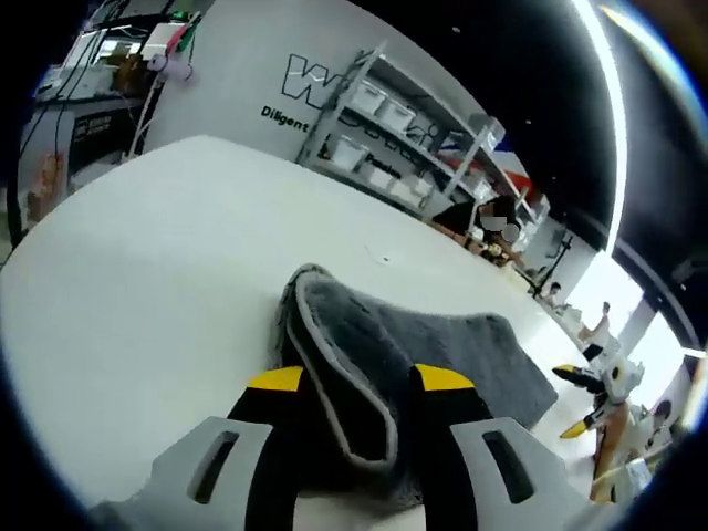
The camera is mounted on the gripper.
<question>Taking the surface at (251,344) as the closer one, how much farther is the surface at (423,253), in metres? Answer in a sentence.</question>
<answer>The surface at (423,253) is farther from the camera than the surface at (251,344) by 0.45 meters.</answer>
<question>Taking the surface at (266,216) as the closer one, how much farther is the surface at (533,190), in metres? Answer in a sentence.</question>
<answer>The surface at (533,190) is farther from the camera than the surface at (266,216) by 3.68 meters.</answer>
<question>Taking the surface at (533,333) as the closer one, how much farther is the surface at (352,166), in metres? Answer in a sentence.</question>
<answer>The surface at (352,166) is farther from the camera than the surface at (533,333) by 1.53 meters.</answer>
<question>Taking depth into account, what's the distance between the surface at (251,344) and the surface at (365,69), in metres? Answer in a sentence.</question>
<answer>Taking depth into account, the surface at (251,344) and the surface at (365,69) are 2.06 meters apart.</answer>
<question>camera to the surface at (365,69) distance pls
[metres] Answer in a sentence.</question>
<answer>The surface at (365,69) is at a depth of 1.40 meters.</answer>
